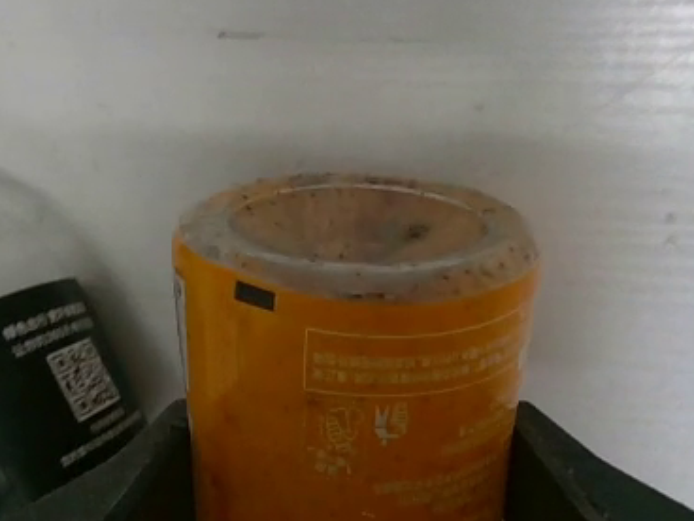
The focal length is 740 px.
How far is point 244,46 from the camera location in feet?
0.511

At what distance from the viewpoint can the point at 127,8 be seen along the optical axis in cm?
15.9

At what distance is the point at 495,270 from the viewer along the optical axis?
10.8 cm

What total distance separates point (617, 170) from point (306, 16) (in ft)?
0.226

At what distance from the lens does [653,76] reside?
140 millimetres

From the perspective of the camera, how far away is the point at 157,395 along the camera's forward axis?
0.615 feet

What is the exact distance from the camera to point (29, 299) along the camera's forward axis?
5.92 inches

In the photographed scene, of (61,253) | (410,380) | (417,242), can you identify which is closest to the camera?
(410,380)

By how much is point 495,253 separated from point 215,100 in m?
0.076

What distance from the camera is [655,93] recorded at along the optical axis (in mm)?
140

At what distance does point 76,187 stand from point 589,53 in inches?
4.57

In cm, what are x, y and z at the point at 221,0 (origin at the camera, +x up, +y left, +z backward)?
(5.3, 2.5, -15.4)

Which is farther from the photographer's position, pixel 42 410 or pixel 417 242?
pixel 42 410

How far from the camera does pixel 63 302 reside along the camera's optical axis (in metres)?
0.157

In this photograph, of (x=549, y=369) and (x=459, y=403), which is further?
(x=549, y=369)

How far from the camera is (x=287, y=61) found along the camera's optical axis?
0.508 feet

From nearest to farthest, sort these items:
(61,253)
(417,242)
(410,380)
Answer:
(410,380) < (417,242) < (61,253)

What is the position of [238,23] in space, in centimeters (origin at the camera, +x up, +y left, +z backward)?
(4.8, 2.2, -15.5)

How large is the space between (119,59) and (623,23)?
10.3 cm

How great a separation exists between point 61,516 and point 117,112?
0.334 ft

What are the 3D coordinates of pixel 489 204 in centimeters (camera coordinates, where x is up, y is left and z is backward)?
(1.0, -2.7, -14.1)

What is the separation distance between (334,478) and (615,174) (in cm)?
8.3

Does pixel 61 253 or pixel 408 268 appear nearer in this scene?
pixel 408 268
